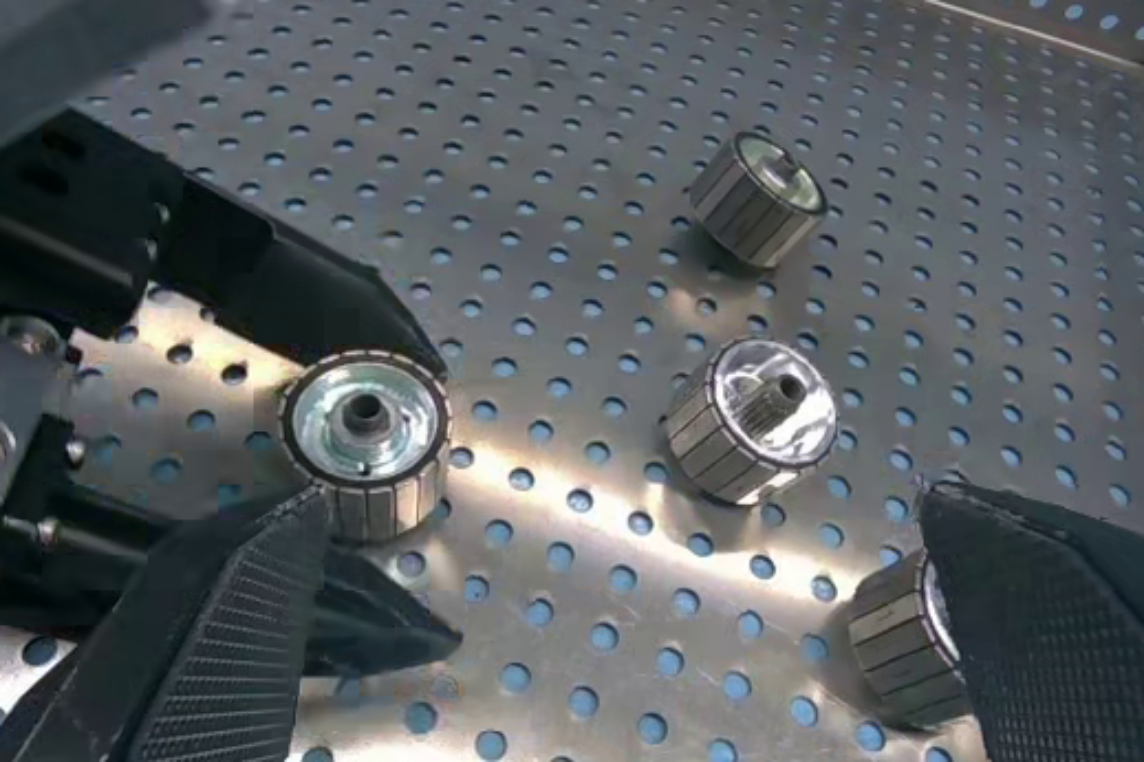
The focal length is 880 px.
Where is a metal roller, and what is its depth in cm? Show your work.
Pixel: (367, 415)
Edges: (330, 358), (422, 518)
Apparent size = sqrt((422 - 330)^2 + (518 - 358)^2) = 185 px
Actual size ≈ 4.2 cm
Depth = focal length * actual size / apparent size = 880 * 4.2 / 185 = 20.0 cm
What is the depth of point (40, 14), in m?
0.089
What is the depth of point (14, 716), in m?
0.060
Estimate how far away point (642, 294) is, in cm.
27.1
